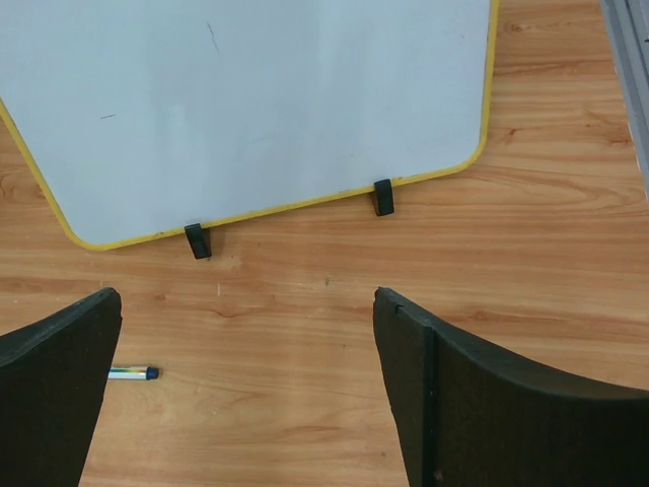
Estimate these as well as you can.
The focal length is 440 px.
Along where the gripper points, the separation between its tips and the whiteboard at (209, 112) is 19.1 cm.
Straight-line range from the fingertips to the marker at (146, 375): 23.2 cm.
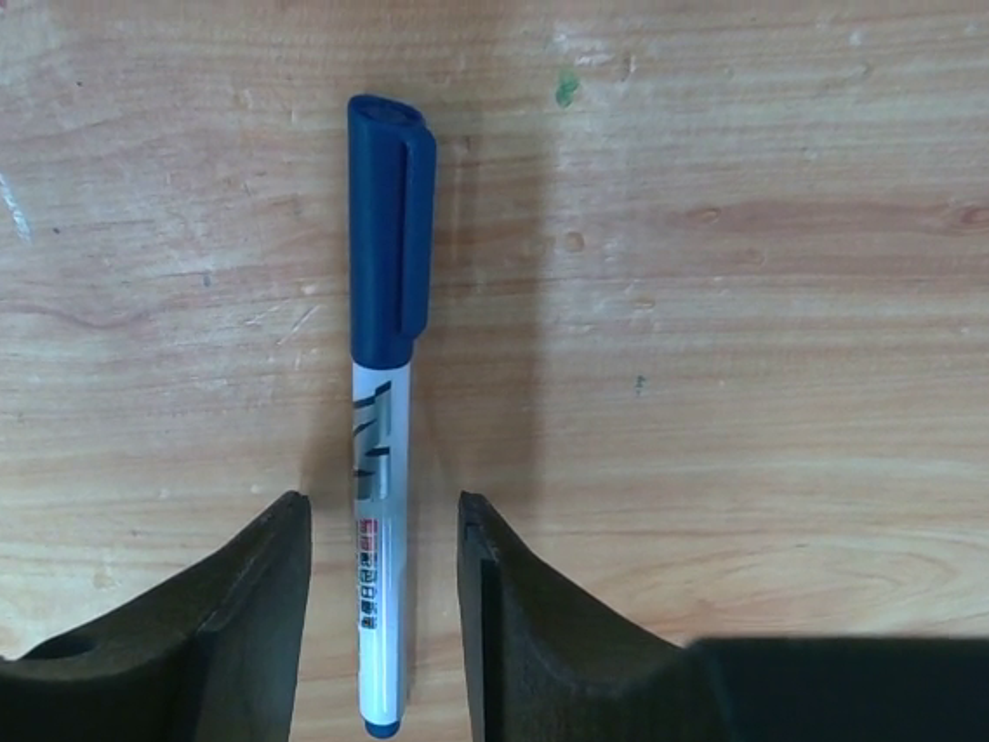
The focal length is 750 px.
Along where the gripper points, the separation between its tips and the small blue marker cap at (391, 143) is 1.9 cm.
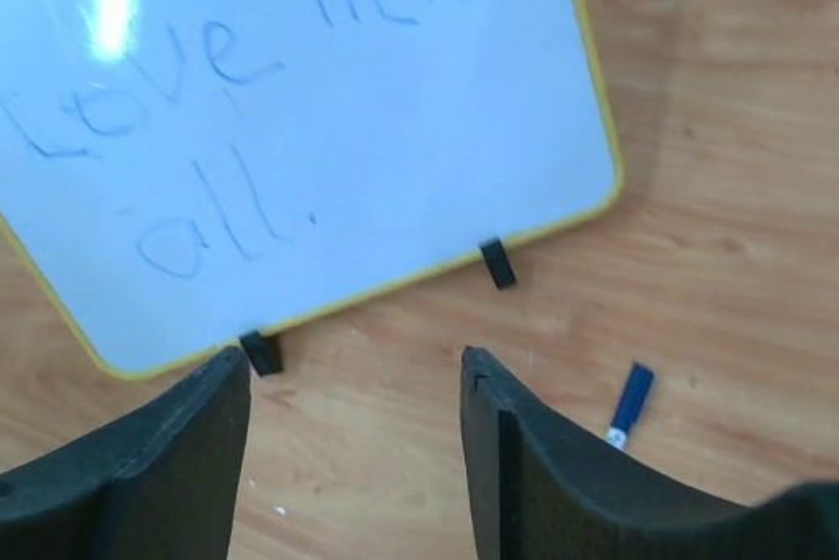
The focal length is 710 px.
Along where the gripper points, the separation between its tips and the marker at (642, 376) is 13.0 cm.
